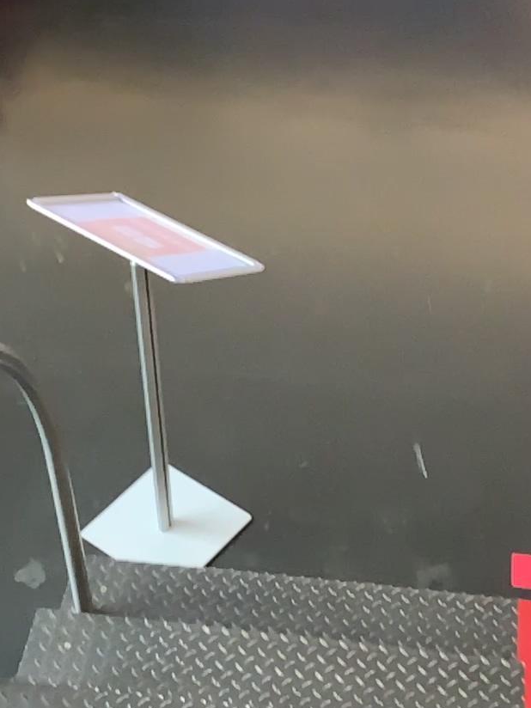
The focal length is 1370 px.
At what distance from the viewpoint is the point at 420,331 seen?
13.7 ft

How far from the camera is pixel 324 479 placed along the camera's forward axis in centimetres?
378

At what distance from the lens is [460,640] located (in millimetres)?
3113

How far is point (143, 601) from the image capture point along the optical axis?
3.25 m

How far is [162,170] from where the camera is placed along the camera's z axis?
4.69 metres

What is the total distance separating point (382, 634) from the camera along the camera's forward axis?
10.3 ft

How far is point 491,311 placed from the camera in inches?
167

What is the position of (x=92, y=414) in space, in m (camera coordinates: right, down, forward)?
(-0.51, 0.18, 4.01)

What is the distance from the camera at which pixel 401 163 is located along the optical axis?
4769mm

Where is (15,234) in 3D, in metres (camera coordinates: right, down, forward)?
(-0.83, -0.39, 4.51)

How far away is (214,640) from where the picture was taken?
303 centimetres
